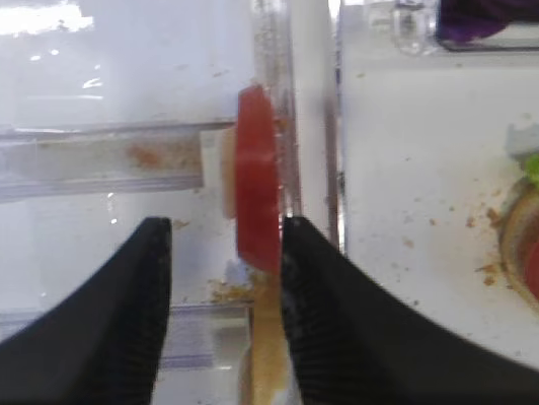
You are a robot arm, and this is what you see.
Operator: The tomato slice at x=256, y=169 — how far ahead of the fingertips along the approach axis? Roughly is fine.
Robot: 7 centimeters ahead.
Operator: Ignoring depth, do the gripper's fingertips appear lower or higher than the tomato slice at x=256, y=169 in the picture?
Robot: The gripper's fingertips are lower in the picture.
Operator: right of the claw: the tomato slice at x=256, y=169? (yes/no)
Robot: Yes.
